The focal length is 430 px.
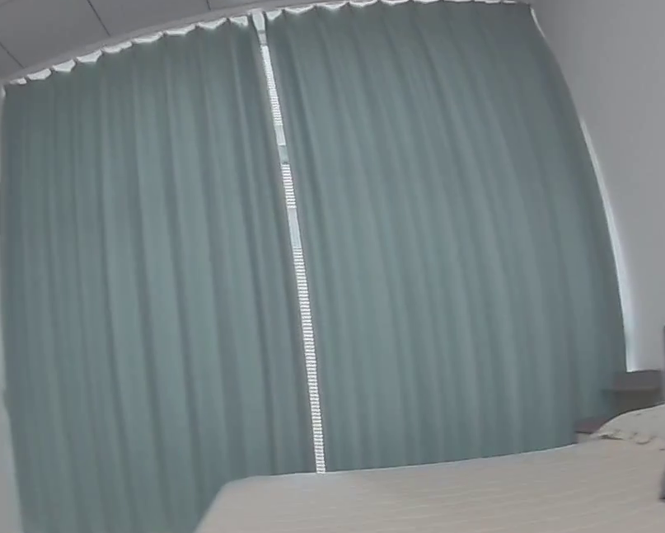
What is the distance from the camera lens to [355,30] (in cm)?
247.6

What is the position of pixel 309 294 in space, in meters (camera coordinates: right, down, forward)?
(-0.106, 0.126, 2.030)

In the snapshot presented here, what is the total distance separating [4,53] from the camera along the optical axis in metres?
2.067

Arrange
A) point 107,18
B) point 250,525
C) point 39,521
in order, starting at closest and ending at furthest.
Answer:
point 250,525 → point 39,521 → point 107,18

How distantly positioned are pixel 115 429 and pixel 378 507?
141.9 centimetres

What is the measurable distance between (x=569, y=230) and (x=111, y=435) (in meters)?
2.569

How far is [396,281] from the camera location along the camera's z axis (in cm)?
208.1

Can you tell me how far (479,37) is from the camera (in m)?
2.523

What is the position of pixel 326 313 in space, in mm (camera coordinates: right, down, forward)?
(-25, 216, 2013)

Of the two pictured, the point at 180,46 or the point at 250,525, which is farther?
the point at 180,46

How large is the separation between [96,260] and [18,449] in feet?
3.672

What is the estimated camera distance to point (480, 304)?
208.9 cm

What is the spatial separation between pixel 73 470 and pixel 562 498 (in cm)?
209.9

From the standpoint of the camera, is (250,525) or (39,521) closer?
(250,525)

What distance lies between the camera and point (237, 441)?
1.826 meters

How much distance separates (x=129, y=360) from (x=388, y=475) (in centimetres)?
132.7

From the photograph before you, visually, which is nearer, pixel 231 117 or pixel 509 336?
pixel 509 336

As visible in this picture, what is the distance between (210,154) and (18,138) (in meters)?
1.248

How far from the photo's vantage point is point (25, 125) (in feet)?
7.270

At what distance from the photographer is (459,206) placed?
2204 millimetres

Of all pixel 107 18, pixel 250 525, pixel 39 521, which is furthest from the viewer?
pixel 107 18

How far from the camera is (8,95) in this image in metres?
2.278

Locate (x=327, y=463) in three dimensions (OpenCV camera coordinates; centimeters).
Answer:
(0.5, 88.4, 183.0)
